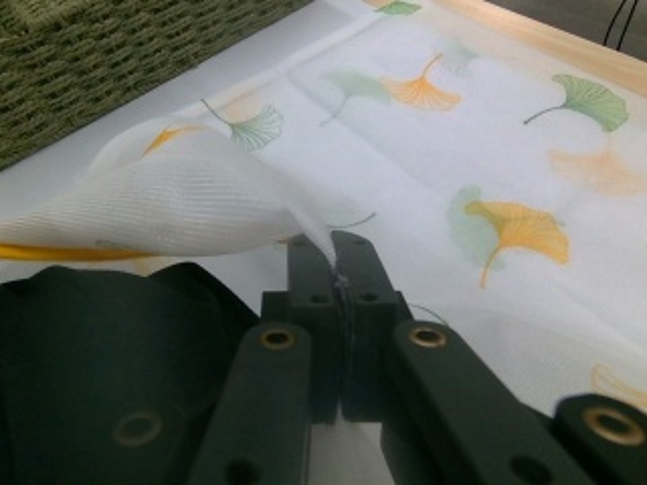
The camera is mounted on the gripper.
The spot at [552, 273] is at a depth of 228 mm.
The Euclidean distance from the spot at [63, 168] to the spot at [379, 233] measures 204 mm.
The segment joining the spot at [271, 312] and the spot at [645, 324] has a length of 205 mm.
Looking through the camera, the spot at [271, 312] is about 87 mm away.
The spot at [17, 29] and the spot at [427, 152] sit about 250 mm from each other.
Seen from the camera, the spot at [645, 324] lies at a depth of 214 mm.
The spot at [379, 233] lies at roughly 239 mm from the camera.
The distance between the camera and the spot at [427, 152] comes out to 274 mm.
